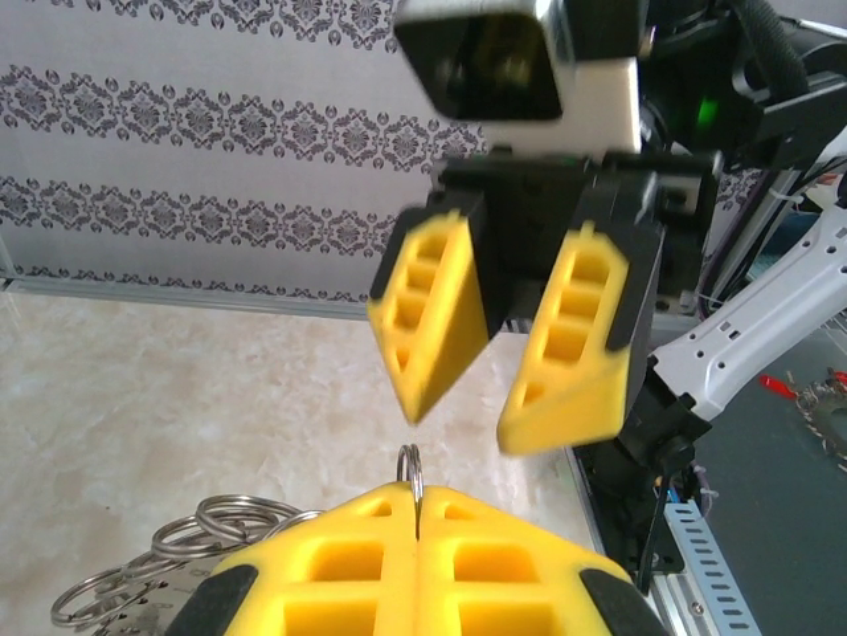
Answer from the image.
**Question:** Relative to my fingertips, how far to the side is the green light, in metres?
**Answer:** I'd say 0.124 m to the right.

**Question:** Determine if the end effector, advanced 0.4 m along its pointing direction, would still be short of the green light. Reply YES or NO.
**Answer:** NO

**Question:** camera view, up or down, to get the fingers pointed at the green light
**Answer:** Camera frame says up.

